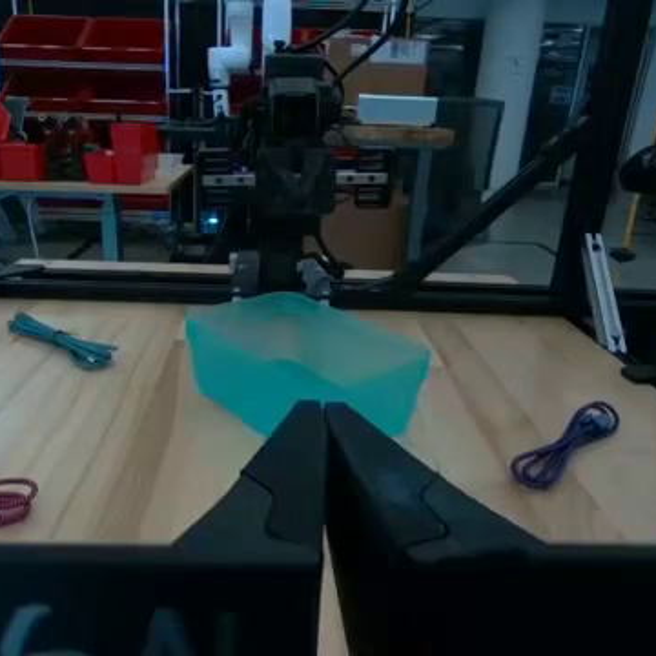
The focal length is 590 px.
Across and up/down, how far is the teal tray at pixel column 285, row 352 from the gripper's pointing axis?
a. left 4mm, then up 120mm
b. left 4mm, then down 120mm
b
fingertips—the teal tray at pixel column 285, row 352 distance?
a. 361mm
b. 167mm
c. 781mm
a
